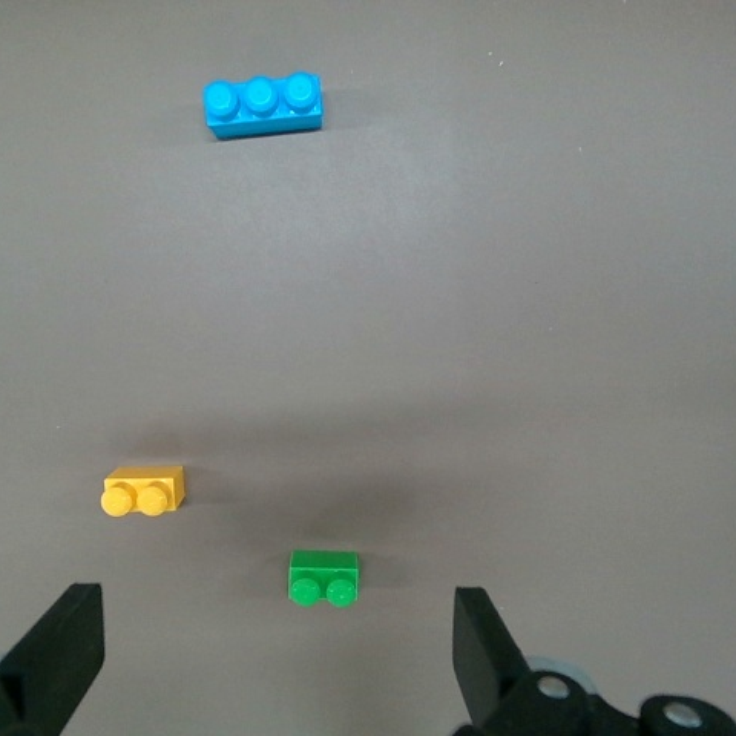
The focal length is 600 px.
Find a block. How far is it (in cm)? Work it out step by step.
Pixel: (264, 106)
Edge pixels: (205, 111), (321, 100)
Size in pixels = sqrt((321 - 205)**2 + (111 - 100)**2) = 117 px
Real size ~ 9.3 cm
Distance from the camera = focal length * real size / size in pixels = 600 * 9.3 / 117 = 47.7 cm
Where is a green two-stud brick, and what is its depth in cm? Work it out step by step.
Pixel: (322, 575)
Edge pixels: (289, 578), (358, 578)
Size in pixels = 358 - 289 = 69 px
Real size ~ 6.2 cm
Distance from the camera = focal length * real size / size in pixels = 600 * 6.2 / 69 = 53.9 cm
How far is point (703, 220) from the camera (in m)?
0.53
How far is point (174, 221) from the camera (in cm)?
52.9
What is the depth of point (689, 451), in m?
0.56
